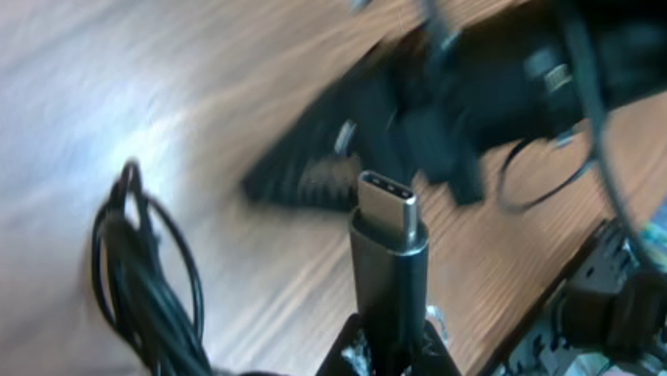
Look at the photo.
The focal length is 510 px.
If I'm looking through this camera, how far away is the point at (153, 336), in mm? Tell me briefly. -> From where the picture was taken, the point at (153, 336) is about 369 mm away.
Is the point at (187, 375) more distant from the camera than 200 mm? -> yes
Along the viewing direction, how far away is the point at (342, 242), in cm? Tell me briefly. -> The z-distance from the camera to the point at (342, 242) is 46.6 cm.
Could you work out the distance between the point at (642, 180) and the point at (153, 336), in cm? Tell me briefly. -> From the point at (642, 180) to the point at (153, 336) it is 63.8 cm.
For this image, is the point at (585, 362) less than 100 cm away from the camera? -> yes
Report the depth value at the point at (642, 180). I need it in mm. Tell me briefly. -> From the lens, the point at (642, 180) is about 662 mm away.
